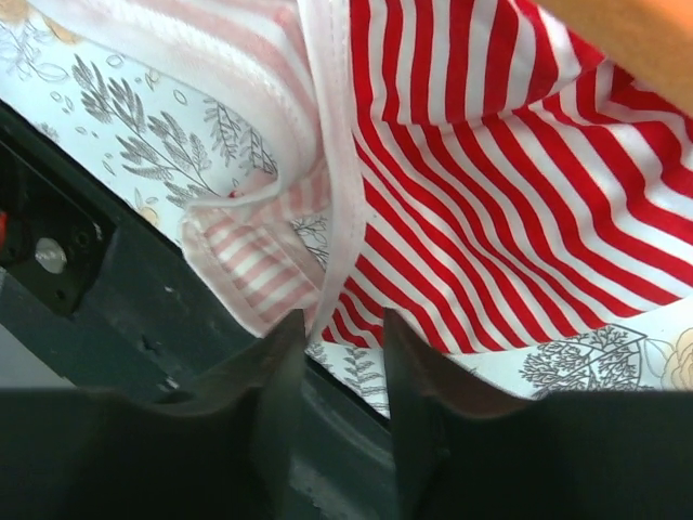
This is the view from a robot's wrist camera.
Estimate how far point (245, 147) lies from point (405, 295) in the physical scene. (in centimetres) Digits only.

9.6

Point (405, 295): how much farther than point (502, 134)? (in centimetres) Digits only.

4.0

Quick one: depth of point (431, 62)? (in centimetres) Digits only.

10.1

